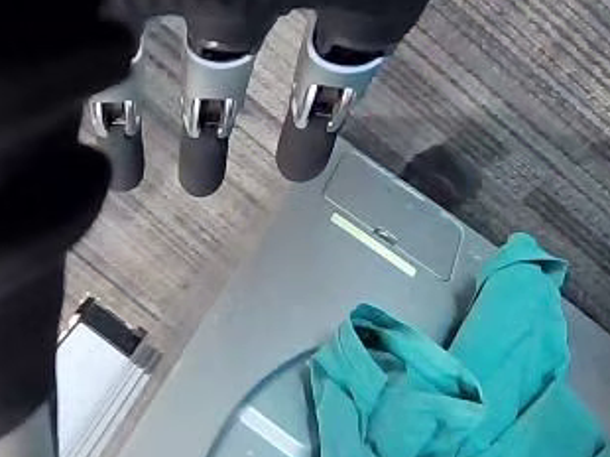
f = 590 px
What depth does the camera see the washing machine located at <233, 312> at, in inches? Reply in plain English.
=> It's about 18.3 inches away.
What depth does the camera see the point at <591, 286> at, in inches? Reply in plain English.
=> It's about 27.6 inches away.
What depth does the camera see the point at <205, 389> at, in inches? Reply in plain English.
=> It's about 16.2 inches away.
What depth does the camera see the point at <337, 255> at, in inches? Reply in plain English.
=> It's about 22.5 inches away.
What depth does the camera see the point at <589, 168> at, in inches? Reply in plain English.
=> It's about 24.7 inches away.
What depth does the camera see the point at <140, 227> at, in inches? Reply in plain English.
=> It's about 33.2 inches away.
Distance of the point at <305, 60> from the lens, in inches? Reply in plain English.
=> Roughly 5.5 inches.
